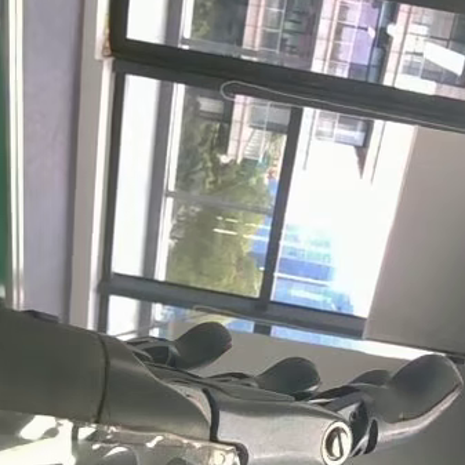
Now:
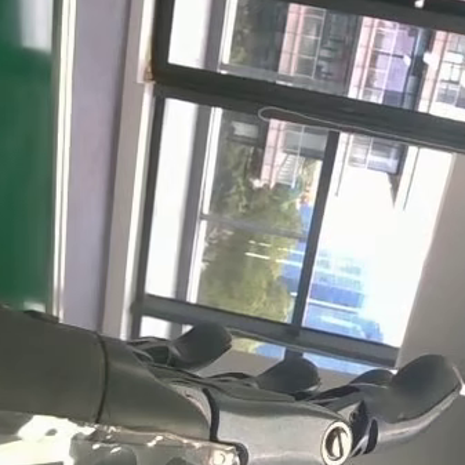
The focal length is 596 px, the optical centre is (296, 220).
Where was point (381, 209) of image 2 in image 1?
[348, 181]
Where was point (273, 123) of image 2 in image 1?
[239, 98]
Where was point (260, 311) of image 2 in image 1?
[230, 286]
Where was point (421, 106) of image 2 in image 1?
[386, 79]
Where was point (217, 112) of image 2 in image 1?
[180, 88]
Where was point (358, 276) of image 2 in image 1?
[327, 250]
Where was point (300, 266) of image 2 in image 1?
[267, 241]
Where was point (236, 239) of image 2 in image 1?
[204, 215]
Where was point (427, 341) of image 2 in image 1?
[393, 312]
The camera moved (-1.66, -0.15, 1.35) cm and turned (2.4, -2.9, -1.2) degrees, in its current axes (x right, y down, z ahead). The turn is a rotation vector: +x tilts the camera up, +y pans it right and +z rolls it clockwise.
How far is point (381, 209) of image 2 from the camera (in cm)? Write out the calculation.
Same point in image 1: (348, 181)
Lens distortion: small
Corrected for the turn = (348, 181) rotated by (-2.4, 2.9, 1.2) degrees = (379, 207)
Disparity in x = 379 - 381 = -2 px, too small to triangulate
Estimated depth ~ 244.1 cm
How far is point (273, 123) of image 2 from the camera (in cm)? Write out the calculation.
Same point in image 1: (239, 98)
Lens distortion: small
Corrected for the turn = (239, 98) rotated by (-2.4, 2.9, 1.2) degrees = (272, 123)
Disparity in x = 272 - 273 = -1 px, too small to triangulate
Estimated depth ~ 246.0 cm
